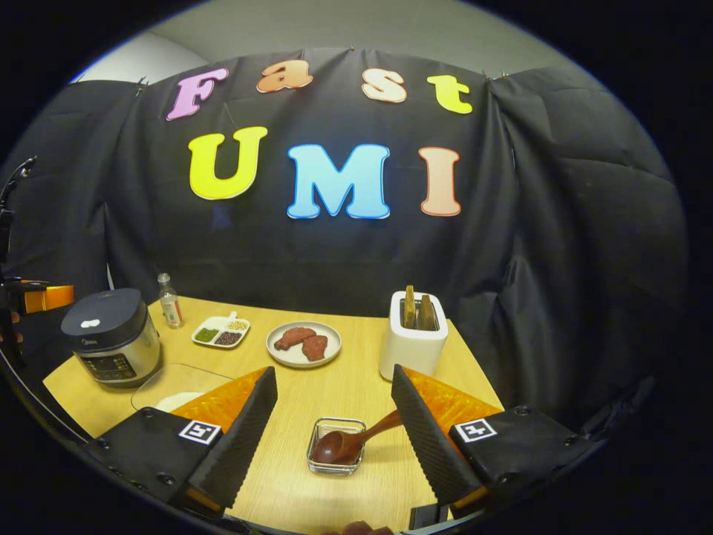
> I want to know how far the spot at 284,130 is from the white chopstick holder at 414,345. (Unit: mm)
872
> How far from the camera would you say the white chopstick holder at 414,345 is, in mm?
442
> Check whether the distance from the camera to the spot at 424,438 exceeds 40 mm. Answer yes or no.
yes
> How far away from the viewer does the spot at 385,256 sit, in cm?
86.2
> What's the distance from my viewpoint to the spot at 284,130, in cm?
70.7
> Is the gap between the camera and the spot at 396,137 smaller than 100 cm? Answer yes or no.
yes
